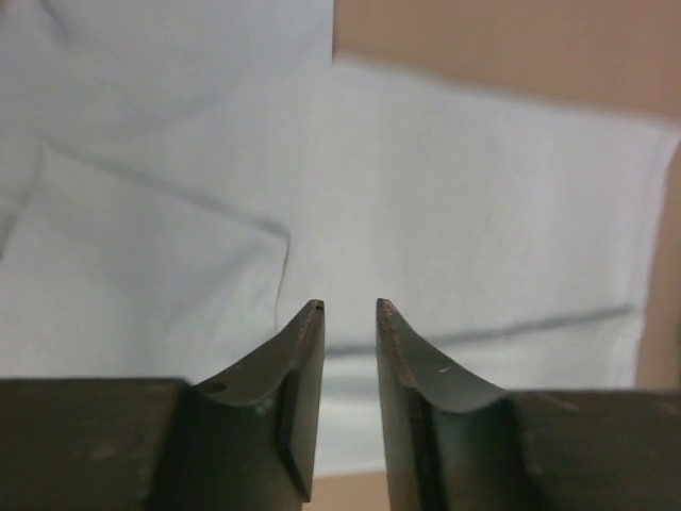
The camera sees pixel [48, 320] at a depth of 31.2 cm.
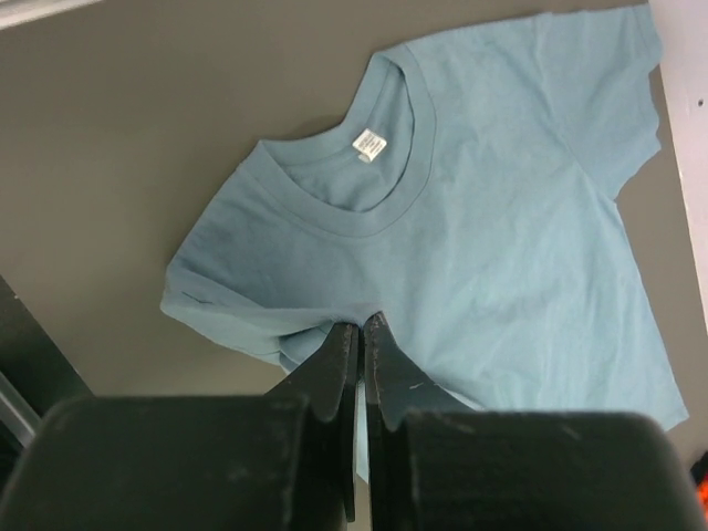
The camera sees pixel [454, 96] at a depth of 40.3 cm.
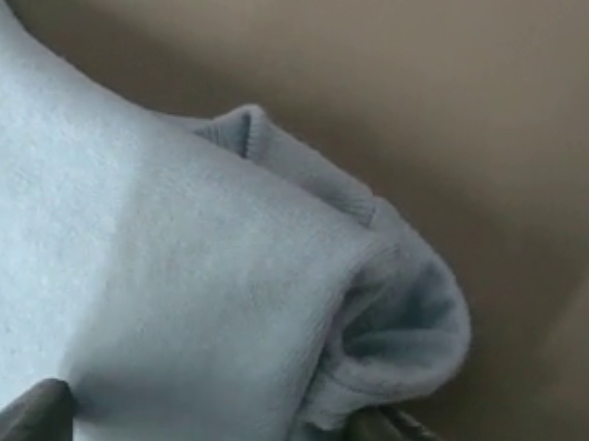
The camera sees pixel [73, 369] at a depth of 14.1 cm.
